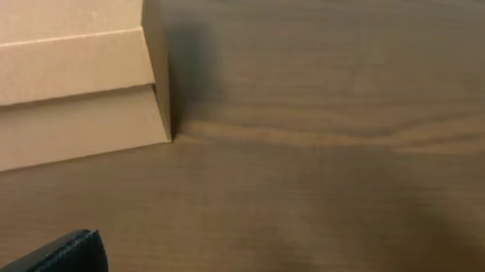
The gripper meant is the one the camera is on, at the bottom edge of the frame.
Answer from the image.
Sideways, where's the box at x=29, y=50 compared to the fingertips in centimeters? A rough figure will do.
left 17 centimeters
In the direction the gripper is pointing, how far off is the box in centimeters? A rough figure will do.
17 centimeters
